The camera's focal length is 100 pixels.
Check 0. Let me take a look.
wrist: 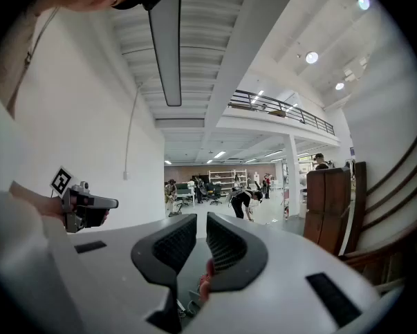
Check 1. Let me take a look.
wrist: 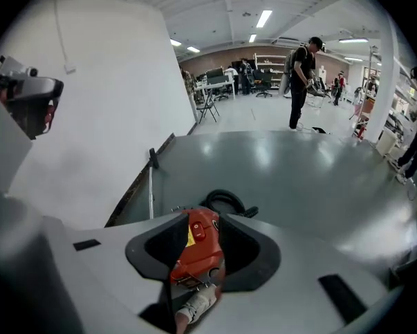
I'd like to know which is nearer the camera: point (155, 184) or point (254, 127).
Point (155, 184).

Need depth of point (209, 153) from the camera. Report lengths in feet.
~3.9 feet.

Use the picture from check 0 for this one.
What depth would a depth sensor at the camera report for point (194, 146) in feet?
~13.4 feet.

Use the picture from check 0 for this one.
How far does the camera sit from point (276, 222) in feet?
~7.7 feet.

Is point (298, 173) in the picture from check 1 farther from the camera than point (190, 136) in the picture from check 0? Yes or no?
No.

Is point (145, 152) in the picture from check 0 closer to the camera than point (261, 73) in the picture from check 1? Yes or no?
Yes.

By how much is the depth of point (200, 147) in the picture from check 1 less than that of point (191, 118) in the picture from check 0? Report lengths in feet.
3.0 feet.

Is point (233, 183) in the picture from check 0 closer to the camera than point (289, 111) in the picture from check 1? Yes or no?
No.

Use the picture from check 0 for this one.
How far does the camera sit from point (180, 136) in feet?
~10.5 feet.

